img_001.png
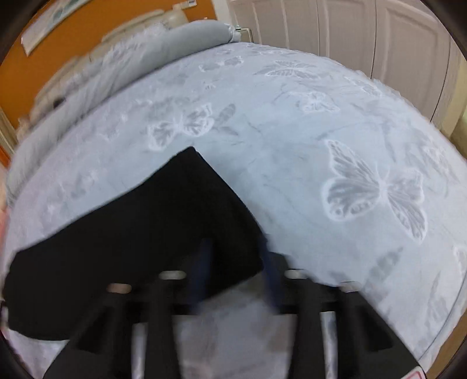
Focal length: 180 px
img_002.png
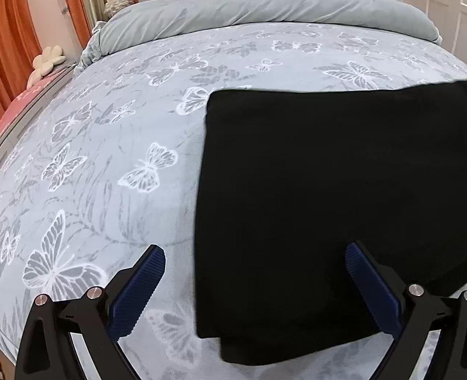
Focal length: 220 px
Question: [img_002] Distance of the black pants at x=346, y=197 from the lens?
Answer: 0.137 m

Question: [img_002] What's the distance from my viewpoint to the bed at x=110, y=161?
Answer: 0.277 m

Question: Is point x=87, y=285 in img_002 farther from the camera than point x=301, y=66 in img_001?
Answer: No

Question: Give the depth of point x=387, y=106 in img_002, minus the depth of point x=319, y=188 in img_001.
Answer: 0.038 m

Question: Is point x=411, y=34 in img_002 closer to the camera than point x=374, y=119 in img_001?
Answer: No

